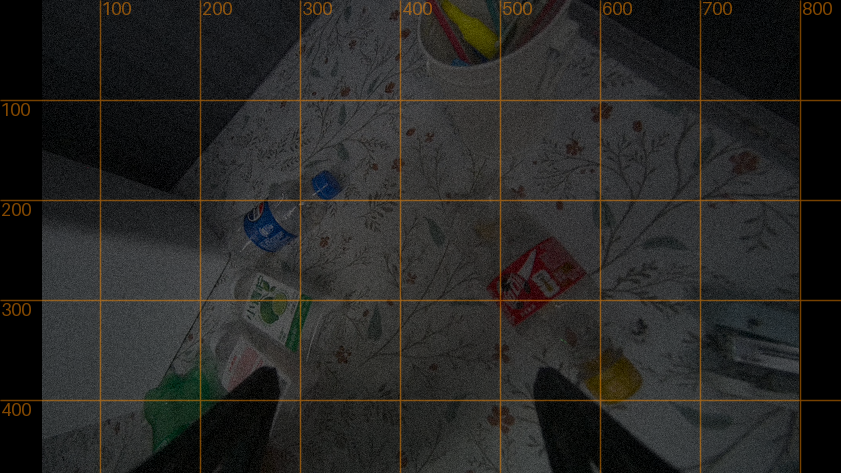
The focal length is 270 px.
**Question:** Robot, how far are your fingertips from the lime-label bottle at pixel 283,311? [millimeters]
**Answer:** about 229 millimetres

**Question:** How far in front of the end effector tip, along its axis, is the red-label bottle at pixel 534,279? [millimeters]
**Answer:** about 76 millimetres

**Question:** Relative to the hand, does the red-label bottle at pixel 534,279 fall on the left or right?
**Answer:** right

